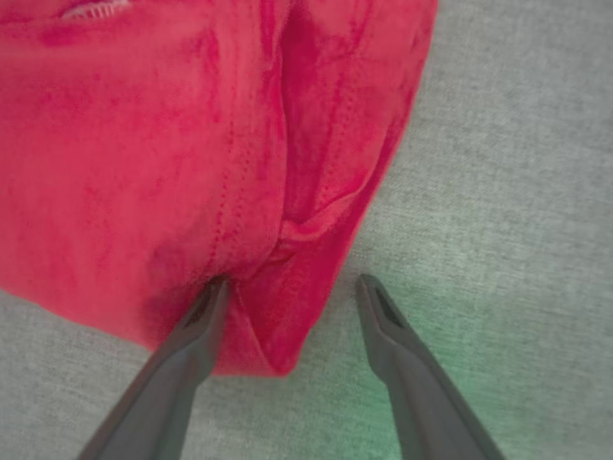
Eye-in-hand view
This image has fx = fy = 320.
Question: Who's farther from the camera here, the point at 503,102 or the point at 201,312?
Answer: the point at 503,102

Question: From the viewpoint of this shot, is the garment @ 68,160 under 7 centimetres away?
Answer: no

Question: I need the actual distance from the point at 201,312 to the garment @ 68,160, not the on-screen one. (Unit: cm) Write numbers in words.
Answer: seven centimetres

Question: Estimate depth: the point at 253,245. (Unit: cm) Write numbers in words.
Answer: ten centimetres

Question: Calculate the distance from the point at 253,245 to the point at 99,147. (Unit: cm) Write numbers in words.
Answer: six centimetres

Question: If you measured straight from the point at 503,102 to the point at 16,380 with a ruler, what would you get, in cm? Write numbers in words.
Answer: twenty centimetres

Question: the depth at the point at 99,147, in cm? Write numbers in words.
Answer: ten centimetres

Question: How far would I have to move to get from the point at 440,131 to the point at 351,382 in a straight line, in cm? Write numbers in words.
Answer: nine centimetres

